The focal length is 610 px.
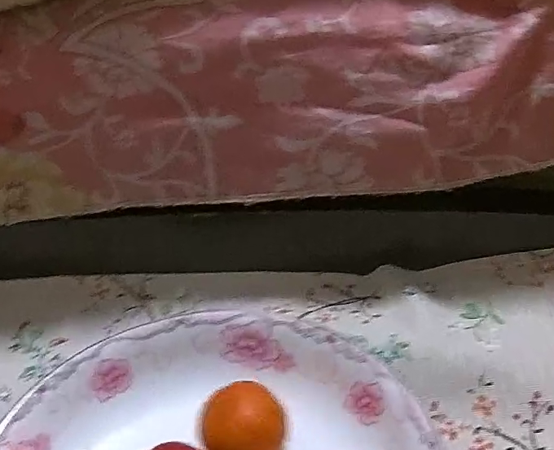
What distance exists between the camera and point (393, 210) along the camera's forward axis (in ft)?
1.01

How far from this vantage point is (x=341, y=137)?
287mm

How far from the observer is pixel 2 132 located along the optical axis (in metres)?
0.30

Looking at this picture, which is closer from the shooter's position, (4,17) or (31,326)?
(4,17)

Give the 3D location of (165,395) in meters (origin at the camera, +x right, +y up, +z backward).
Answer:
(-0.049, -0.076, -0.260)

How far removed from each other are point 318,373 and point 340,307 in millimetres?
62

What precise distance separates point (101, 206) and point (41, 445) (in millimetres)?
130

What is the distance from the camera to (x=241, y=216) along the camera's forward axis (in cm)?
31.2

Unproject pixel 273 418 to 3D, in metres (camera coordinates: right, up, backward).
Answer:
(0.000, -0.072, -0.221)

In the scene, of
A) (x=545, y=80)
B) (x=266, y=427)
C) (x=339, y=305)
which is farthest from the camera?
(x=339, y=305)

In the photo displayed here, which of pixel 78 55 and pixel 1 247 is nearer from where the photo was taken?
pixel 78 55

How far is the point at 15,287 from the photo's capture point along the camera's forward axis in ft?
1.11

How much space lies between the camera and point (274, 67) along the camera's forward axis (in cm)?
28.4

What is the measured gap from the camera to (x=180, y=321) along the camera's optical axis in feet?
0.88

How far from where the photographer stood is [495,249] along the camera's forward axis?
315 mm

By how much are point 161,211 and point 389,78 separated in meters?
0.14

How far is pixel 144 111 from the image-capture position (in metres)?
0.29

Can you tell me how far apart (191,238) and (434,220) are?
0.13m

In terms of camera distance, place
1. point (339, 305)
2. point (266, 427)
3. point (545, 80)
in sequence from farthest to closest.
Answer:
point (339, 305) > point (545, 80) > point (266, 427)

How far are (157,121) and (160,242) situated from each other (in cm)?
6.8

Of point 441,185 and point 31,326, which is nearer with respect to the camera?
point 441,185

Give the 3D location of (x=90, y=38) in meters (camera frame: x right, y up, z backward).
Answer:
(-0.089, 0.097, -0.287)

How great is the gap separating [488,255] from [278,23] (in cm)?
16.1
